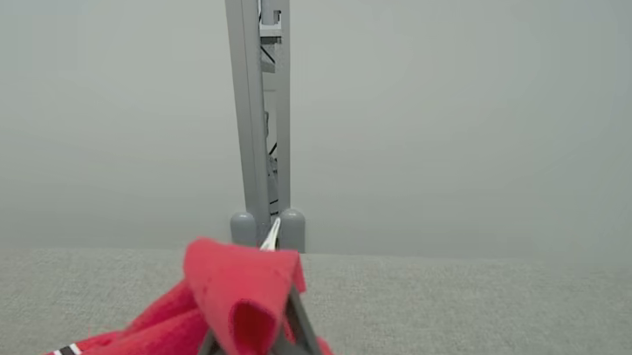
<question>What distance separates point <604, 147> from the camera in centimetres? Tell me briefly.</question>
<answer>Around 59 cm.</answer>
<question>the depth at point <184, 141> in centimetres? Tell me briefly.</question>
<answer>Maybe 59 cm.</answer>
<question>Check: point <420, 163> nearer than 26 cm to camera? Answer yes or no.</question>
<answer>no</answer>
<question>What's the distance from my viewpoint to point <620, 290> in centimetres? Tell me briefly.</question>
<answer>Point <620, 290> sits about 33 cm away.</answer>
